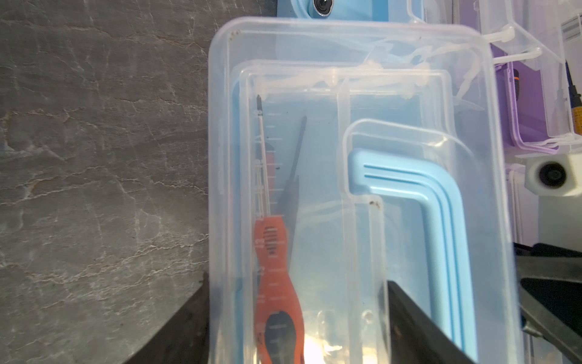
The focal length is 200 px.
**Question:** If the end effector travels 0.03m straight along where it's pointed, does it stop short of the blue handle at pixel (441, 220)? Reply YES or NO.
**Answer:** NO

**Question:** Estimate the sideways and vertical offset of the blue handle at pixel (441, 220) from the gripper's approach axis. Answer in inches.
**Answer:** 2.7in to the right, 1.2in up

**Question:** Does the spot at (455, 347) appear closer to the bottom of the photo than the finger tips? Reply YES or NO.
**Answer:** YES

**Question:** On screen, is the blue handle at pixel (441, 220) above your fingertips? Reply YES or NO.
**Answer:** YES

